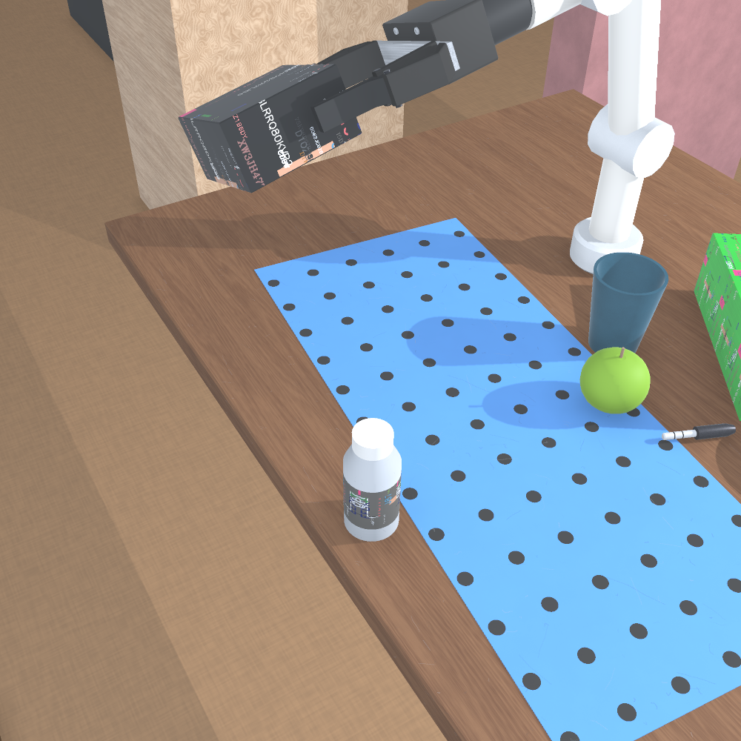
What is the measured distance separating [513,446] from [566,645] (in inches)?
7.39

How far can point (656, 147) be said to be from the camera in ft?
2.74

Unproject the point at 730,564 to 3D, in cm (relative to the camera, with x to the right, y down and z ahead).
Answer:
(27.2, 14.6, 65.6)

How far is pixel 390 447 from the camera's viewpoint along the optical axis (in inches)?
24.35

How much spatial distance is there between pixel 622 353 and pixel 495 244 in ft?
0.89

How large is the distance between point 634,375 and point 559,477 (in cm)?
11.0

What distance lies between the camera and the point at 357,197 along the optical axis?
1042 mm

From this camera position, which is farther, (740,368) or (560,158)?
(560,158)

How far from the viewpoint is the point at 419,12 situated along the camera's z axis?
640 mm

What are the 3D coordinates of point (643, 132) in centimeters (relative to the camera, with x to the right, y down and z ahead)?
(25.7, -22.4, 81.8)

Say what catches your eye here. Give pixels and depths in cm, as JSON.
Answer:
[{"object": "bottle", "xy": [372, 482], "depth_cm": 62.3}, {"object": "plug", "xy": [702, 432], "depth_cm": 74.4}]

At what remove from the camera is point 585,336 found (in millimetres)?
854

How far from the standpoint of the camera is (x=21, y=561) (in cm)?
161.5

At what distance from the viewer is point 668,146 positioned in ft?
2.77

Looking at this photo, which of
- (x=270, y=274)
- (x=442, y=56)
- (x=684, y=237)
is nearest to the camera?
(x=442, y=56)

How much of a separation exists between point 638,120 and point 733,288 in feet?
0.59

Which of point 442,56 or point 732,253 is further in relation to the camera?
point 732,253

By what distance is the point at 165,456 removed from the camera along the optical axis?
181.0 centimetres
